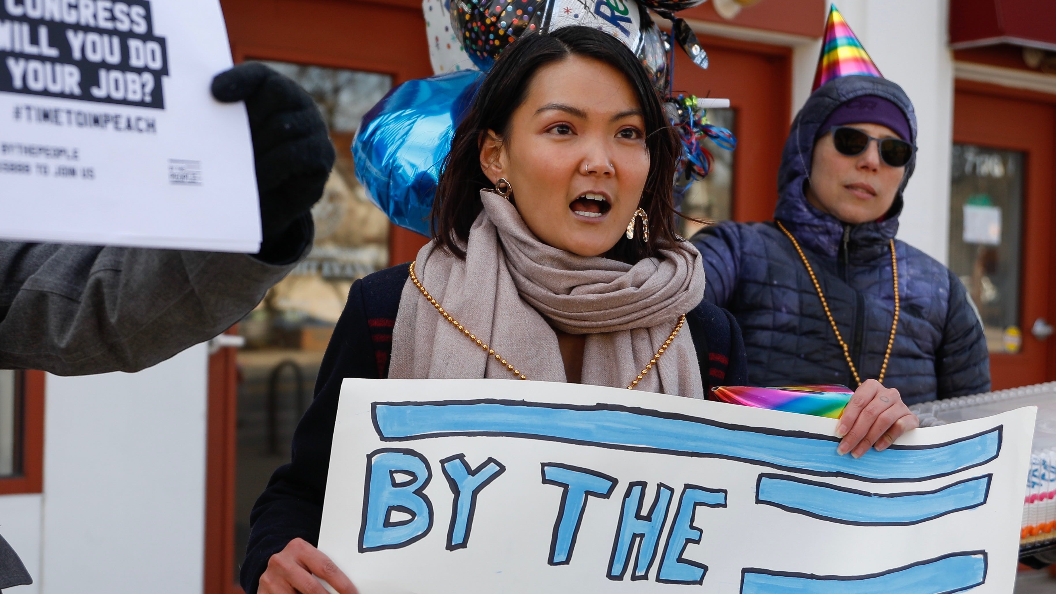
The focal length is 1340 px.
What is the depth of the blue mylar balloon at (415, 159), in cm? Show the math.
Opposite edges: (468, 69), (412, 231)
Actual size ≈ 30.2 cm
Apparent size = √((468 - 412)² + (231 - 69)²) = 171 px
Depth = focal length × actual size / apparent size = 1340 × 30.2 / 171 = 236.7 cm
